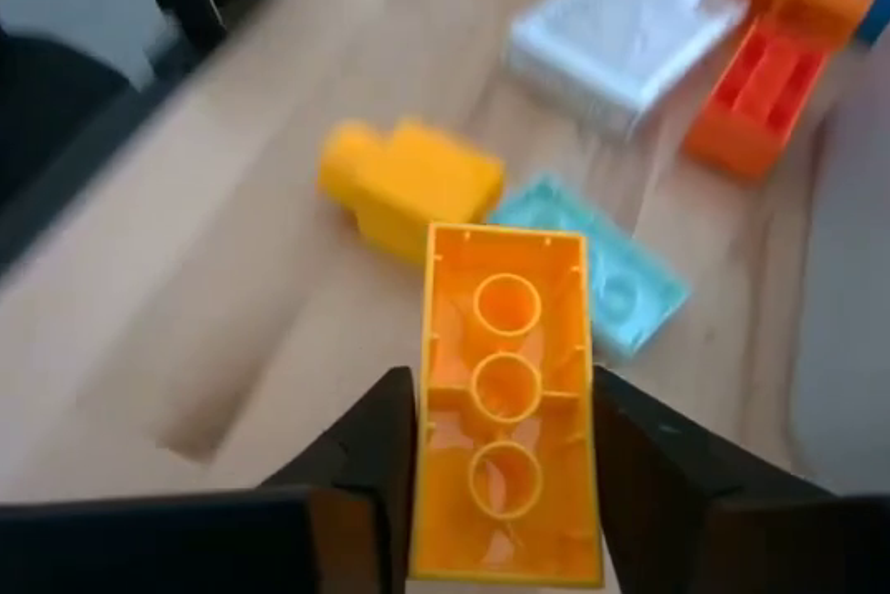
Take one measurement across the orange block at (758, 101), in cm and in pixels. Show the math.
Real size ~ 3.1 cm
Edges: (719, 81), (796, 120)
Apparent size = sqrt((796 - 719)**2 + (120 - 81)**2) = 86 px
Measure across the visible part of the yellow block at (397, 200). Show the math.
Real size ~ 4.1 cm
Edges: (376, 244), (433, 129)
Apparent size = sqrt((433 - 376)**2 + (244 - 129)**2) = 128 px
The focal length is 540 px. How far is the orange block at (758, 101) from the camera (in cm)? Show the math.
Distance from the camera = focal length * real size / apparent size = 540 * 3.1 / 86 = 19.5 cm
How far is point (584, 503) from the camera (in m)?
0.089
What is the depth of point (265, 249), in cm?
17.8
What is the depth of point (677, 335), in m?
0.170
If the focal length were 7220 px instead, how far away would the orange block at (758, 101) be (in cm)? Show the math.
Distance from the camera = focal length * real size / apparent size = 7220 * 3.1 / 86 = 260.3 cm
